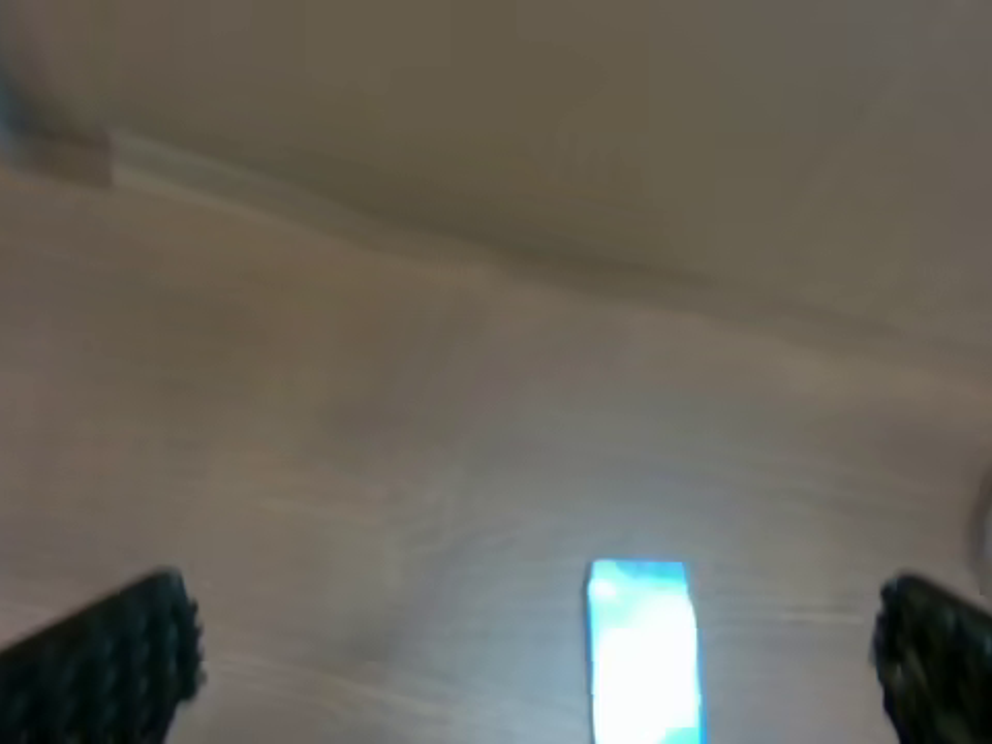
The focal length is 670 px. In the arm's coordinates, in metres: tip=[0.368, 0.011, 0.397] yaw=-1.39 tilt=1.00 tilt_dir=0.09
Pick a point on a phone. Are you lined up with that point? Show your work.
Phone: pixel (643, 654)
Where the gripper would land, going straight down: (427, 737)
Offset right in the image ≈ 0.147 m
Offset up in the image ≈ 0.055 m
Image right, in the arm's axes = (cos(yaw), sin(yaw)) = (cos(-1.39), sin(-1.39)) = (0.180, -0.984)
Image up, in the arm's axes = (-sin(yaw), cos(yaw)) = (0.984, 0.180)
Move = offset right × image right + offset up × image up = 0.147 × (0.180, -0.984) + 0.055 × (0.984, 0.180) = (0.081, -0.135) m
Target = tip + move = (0.368, 0.011) + (0.081, -0.135) = (0.449, -0.124) m
Distance to move = √(0.081² + (-0.135)²) = 0.157 m
Lined up (within 0.02 m)? 0.157 ≥ 0.02, so no
